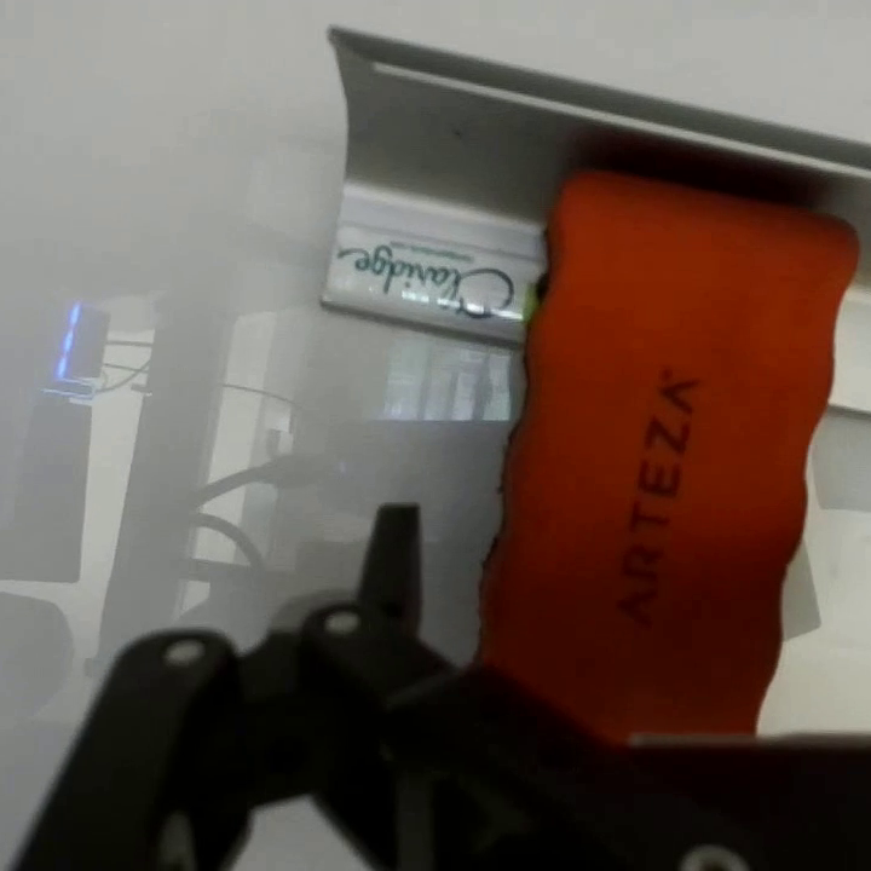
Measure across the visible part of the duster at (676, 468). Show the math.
True size ≈ 5.1 cm
Edges: (512, 436), (807, 494)
Apparent size = √((807 - 512)² + (494 - 436)²) = 301 px
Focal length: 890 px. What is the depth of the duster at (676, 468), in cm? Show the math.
Distance = focal length × true size / apparent size = 890 × 5.1 / 301 = 15.1 cm
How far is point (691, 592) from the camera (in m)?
0.15
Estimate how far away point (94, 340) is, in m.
0.20
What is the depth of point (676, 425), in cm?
14.9
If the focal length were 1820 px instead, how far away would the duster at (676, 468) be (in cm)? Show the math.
Distance = focal length × true size / apparent size = 1820 × 5.1 / 301 = 30.8 cm
